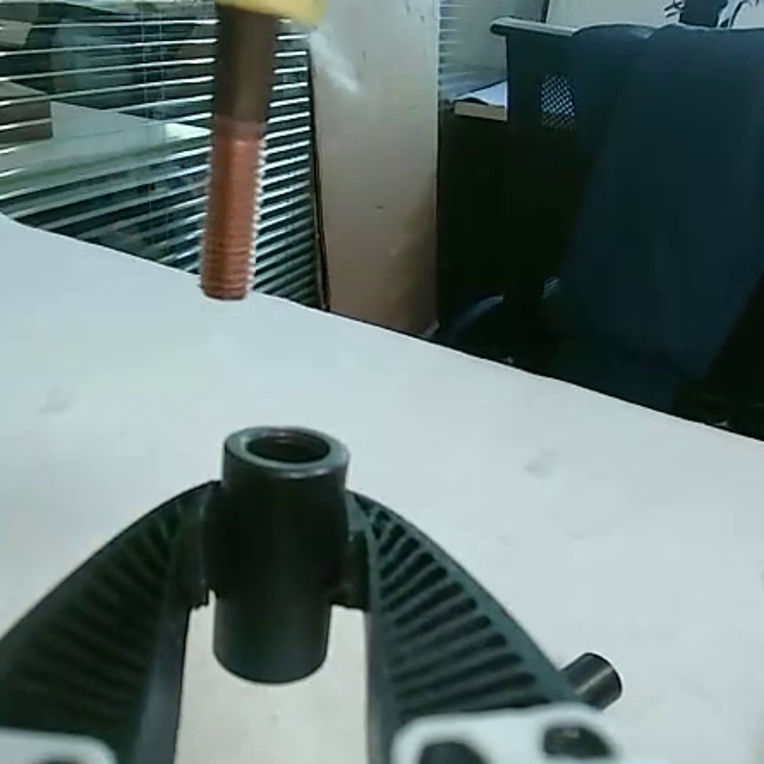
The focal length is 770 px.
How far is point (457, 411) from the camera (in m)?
0.49
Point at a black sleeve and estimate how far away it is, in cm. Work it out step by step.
Position in the image: (277, 545)
Edge pixels: (274, 682), (280, 426)
Size in pixels = sqrt((280 - 274)^2 + (682 - 426)^2) = 256 px
True size ≈ 4.4 cm
Depth = focal length * true size / size in pixels = 770 * 4.4 / 256 = 13.2 cm
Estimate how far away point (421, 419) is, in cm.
47.6
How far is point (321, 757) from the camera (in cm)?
25.7
